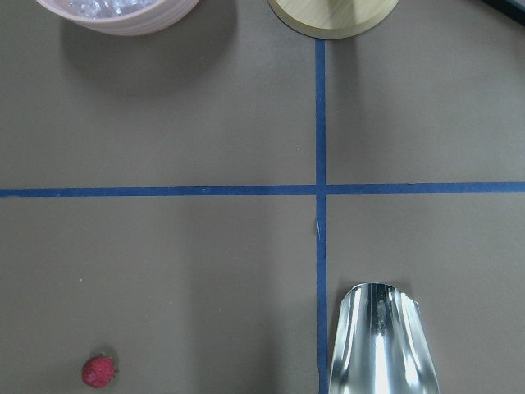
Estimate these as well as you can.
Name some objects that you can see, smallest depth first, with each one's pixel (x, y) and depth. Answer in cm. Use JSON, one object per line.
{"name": "pink bowl", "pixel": [157, 16], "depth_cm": 33.9}
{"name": "shiny metal cup", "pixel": [381, 347], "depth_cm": 35.4}
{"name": "red raspberry", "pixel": [98, 372], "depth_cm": 37.7}
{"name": "round wooden board", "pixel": [321, 19], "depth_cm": 38.6}

